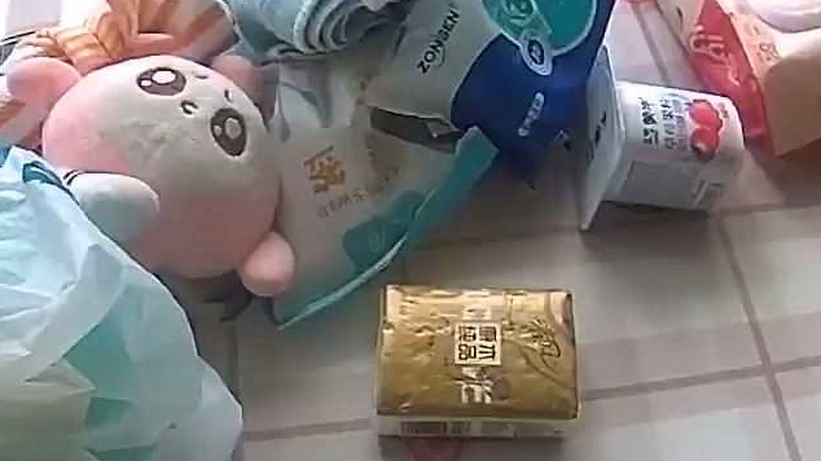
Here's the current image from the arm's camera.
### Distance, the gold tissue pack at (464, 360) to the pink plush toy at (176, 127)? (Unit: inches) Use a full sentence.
The pink plush toy at (176, 127) lies at a distance from the gold tissue pack at (464, 360) of about 5.5 in.

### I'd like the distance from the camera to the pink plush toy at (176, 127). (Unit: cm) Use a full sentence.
The pink plush toy at (176, 127) lies at roughly 36.4 cm from the camera.

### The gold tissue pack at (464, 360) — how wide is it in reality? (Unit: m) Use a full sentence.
To grasp the gold tissue pack at (464, 360), the gripper must open about 0.075 m.

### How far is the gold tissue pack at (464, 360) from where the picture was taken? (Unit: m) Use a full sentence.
The estimated depth of the gold tissue pack at (464, 360) from the camera is 0.356 m.

